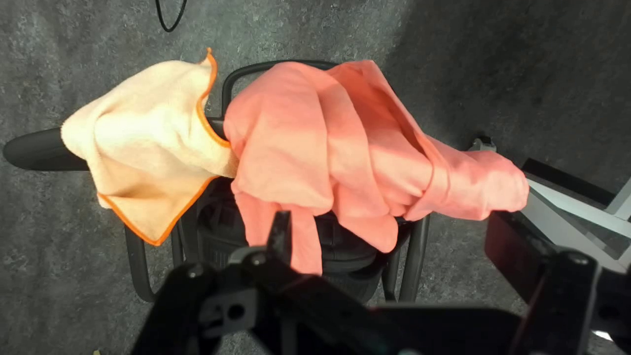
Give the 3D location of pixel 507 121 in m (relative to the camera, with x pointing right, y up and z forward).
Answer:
(0.634, 0.190, 1.207)

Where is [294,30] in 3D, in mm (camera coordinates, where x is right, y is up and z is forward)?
(-74, 481, 1180)

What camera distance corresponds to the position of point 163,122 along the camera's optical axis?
0.994 ft

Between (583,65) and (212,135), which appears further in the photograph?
(583,65)

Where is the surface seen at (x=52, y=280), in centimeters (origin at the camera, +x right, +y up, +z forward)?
(-120.3, -46.6, 164.8)

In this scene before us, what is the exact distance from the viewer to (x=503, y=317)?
91 mm

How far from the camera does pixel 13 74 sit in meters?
1.330

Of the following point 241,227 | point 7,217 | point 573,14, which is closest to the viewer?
point 241,227

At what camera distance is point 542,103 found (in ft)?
3.869

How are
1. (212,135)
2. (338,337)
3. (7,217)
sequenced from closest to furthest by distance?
(338,337)
(212,135)
(7,217)

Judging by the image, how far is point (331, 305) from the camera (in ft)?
0.287

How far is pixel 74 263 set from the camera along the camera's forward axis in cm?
160.4

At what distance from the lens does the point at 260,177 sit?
12.18 inches

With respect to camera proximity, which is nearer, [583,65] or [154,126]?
[154,126]

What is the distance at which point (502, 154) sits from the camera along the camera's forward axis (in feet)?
4.079

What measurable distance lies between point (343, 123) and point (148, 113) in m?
0.166

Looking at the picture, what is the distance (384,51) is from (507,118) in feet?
1.534

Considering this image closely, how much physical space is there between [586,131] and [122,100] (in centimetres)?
137.7

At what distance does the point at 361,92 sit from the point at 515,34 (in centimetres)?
90.7

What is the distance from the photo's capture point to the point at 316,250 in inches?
16.50

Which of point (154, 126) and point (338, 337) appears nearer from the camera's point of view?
point (338, 337)

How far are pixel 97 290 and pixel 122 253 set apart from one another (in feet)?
0.841

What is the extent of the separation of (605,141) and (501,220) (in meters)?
1.384
